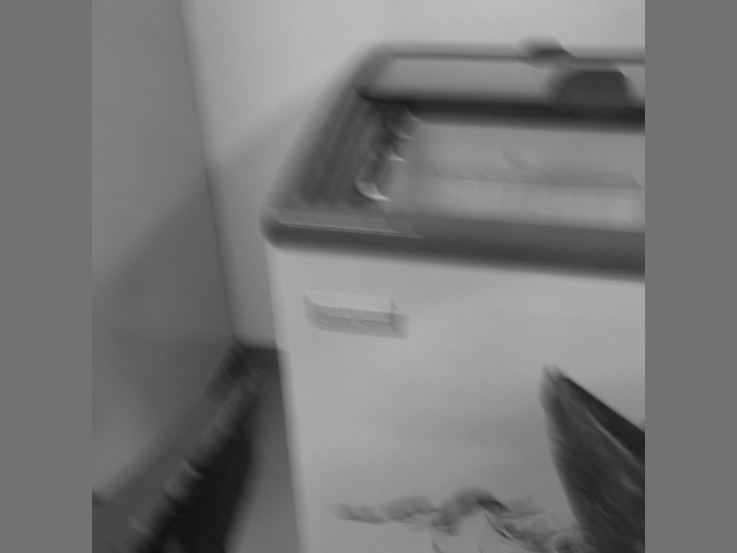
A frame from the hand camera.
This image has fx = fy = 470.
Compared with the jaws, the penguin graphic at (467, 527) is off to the right.
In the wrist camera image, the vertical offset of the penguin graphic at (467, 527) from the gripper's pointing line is 0.380 m down.
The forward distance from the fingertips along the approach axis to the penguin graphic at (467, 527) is 0.212 m.
